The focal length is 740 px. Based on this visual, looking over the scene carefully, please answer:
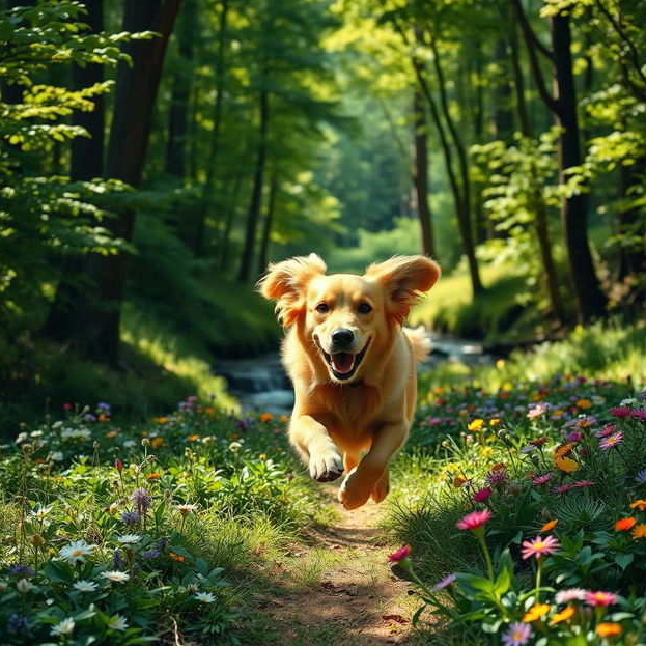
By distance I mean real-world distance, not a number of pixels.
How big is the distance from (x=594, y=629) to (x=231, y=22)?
24.5 m

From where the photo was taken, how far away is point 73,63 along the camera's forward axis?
359 inches

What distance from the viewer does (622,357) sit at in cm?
829

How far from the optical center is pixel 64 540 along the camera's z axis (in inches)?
148

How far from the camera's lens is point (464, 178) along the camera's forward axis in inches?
799

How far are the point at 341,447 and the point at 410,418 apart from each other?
1.12m

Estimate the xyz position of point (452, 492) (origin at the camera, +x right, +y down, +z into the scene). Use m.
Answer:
(0.83, 1.08, 4.69)

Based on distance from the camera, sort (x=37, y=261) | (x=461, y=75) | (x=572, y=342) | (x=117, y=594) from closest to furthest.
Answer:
(x=117, y=594) < (x=37, y=261) < (x=572, y=342) < (x=461, y=75)

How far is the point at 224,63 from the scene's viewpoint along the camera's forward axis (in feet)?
66.8

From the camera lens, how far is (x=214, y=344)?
17.8 metres

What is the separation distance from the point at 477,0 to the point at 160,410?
10.9 metres

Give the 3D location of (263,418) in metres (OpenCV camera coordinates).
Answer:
(-0.53, 0.86, 6.62)

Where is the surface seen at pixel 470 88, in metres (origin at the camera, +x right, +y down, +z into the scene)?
(5.08, -8.09, 25.40)

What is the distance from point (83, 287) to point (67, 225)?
1.79m

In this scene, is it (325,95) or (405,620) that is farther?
(325,95)

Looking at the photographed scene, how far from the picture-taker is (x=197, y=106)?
2216 centimetres

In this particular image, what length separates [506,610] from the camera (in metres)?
2.93

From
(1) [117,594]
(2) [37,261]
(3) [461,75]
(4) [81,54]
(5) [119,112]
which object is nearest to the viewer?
(1) [117,594]

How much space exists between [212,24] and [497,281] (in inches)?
474

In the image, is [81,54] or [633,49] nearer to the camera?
[81,54]

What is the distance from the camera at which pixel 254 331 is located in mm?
19757

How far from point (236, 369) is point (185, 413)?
30.4 ft
